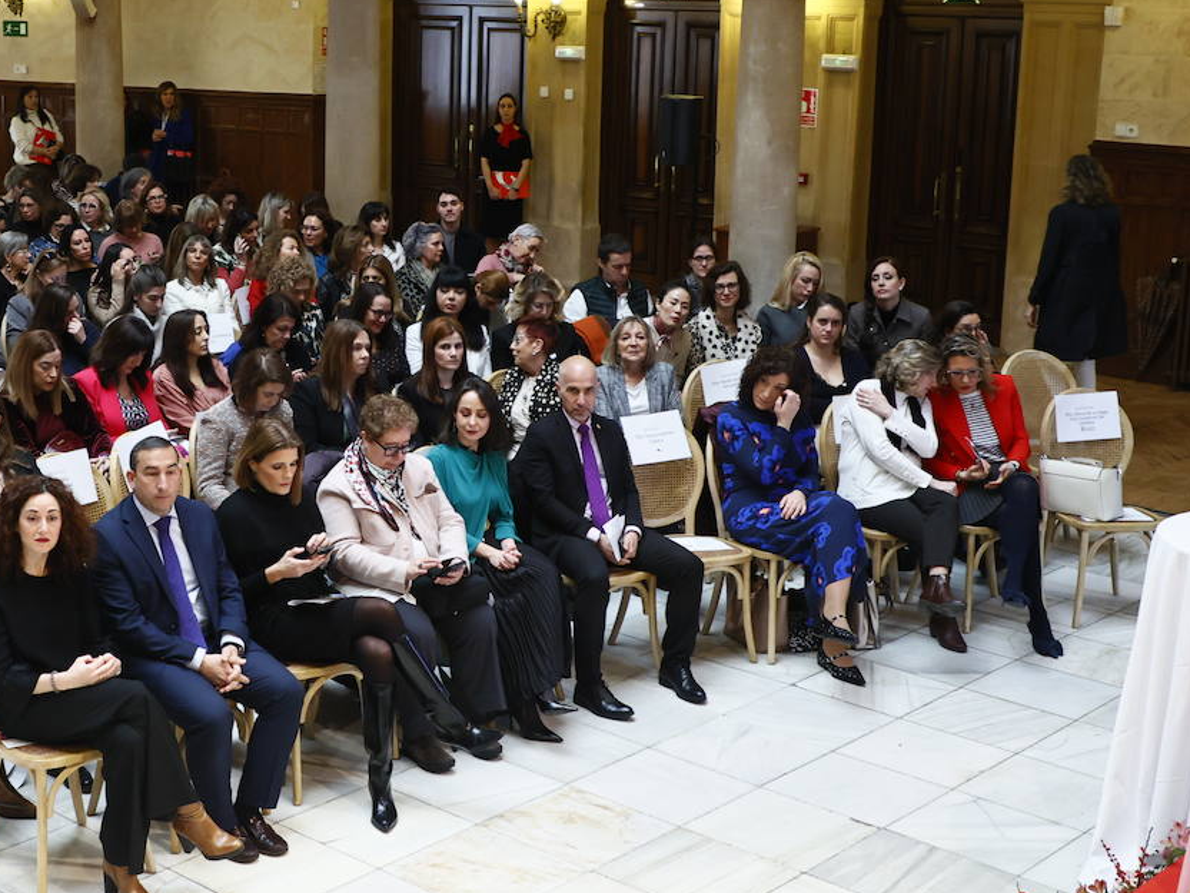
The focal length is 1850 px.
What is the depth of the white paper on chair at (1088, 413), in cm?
766.0
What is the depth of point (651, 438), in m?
7.051
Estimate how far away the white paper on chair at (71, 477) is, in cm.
643.8
